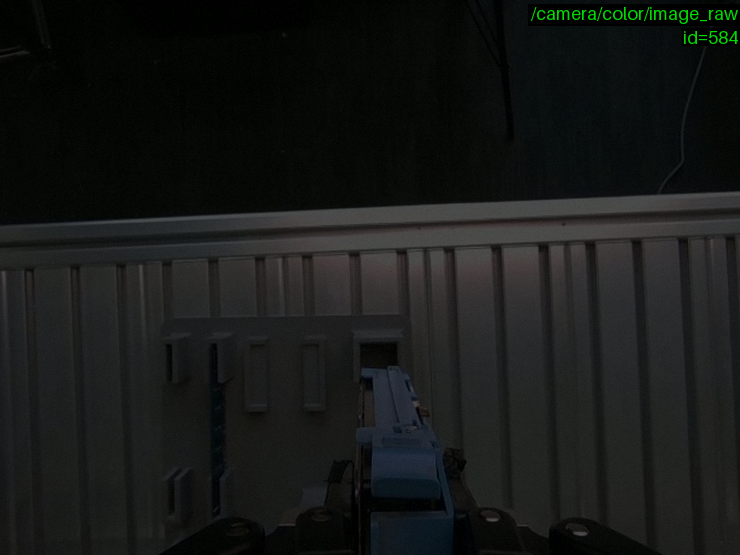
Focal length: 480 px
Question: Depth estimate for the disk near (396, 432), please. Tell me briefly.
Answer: Looks like 14.9 cm.

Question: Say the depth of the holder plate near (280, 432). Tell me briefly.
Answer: The holder plate near (280, 432) sits about 38.7 cm away.

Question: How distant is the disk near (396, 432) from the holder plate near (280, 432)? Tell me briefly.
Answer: I get 26.4 cm.

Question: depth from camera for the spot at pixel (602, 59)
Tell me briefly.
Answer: 124.9 cm from the camera.

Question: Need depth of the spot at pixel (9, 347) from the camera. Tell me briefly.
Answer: 39.5 cm or so.

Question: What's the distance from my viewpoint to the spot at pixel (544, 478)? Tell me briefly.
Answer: 39.6 cm.

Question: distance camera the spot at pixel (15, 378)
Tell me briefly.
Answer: Roughly 39.5 cm.

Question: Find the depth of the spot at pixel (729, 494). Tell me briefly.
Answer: About 39.4 cm from the camera.

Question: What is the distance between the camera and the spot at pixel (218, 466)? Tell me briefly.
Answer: Close to 37.2 cm.

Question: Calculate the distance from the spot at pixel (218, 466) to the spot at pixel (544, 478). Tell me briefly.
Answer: Approximately 26.8 cm.

